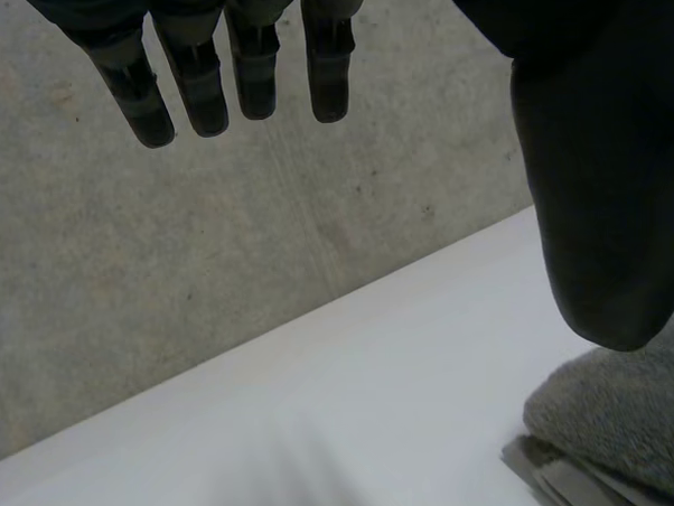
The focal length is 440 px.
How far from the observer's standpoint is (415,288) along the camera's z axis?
0.670 meters

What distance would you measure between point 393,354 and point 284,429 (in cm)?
15.6

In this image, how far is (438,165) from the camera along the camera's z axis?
2.540 ft

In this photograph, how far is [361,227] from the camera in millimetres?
732

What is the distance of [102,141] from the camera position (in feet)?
1.935

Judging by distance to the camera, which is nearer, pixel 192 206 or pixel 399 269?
pixel 192 206

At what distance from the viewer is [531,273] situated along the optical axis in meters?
0.606

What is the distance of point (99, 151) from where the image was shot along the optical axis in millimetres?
590

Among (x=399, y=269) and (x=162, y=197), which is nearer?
(x=162, y=197)

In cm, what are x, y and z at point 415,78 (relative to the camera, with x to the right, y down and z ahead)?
(13.4, -29.5, 74.5)

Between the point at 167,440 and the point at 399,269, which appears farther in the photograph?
the point at 399,269

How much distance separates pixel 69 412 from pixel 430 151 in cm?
68.3

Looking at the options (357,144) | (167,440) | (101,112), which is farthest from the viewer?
(357,144)

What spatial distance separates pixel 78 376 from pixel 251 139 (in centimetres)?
41.3

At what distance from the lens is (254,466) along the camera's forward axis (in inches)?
16.28

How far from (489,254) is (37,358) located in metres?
0.670

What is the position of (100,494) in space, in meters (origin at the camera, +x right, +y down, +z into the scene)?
(-0.234, 0.239, 0.430)

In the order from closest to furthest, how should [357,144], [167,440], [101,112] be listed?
[167,440], [101,112], [357,144]

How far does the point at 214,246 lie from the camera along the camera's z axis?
2.136 ft

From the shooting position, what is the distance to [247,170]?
2.165 ft

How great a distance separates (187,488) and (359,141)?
1.772 feet

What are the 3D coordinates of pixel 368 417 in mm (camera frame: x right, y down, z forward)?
(32, 165, 438)

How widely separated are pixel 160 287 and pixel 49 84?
11.67 inches
